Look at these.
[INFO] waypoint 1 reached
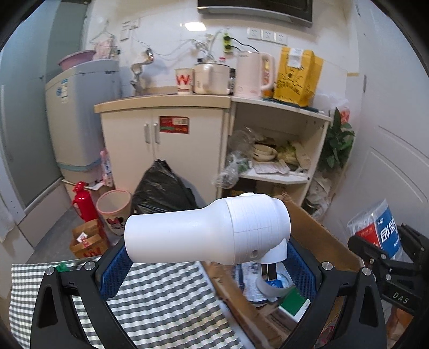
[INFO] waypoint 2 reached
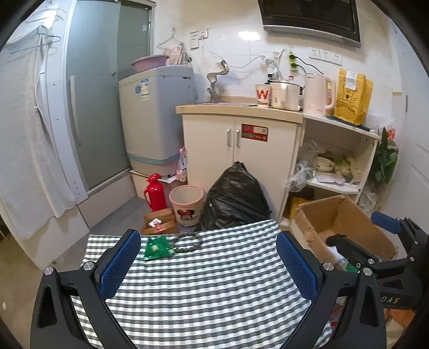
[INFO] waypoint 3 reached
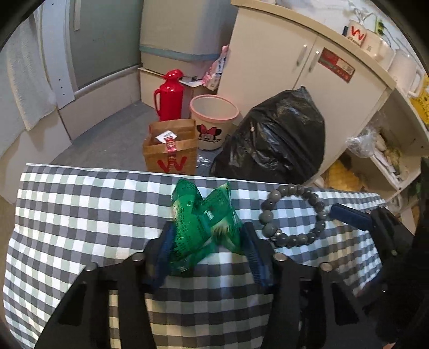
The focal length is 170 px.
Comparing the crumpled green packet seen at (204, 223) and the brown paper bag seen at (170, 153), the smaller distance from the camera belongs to the crumpled green packet.
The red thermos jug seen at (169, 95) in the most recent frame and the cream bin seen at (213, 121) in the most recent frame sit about 24.2 cm from each other.
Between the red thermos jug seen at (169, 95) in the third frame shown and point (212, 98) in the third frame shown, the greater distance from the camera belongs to point (212, 98) in the third frame shown.
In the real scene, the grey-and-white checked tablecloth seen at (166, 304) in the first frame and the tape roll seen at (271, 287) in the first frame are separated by 19.9 cm, point to point.
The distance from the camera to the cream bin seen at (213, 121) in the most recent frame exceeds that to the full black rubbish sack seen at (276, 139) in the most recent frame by 10.1 cm.
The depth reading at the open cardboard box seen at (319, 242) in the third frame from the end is 28.6 cm.
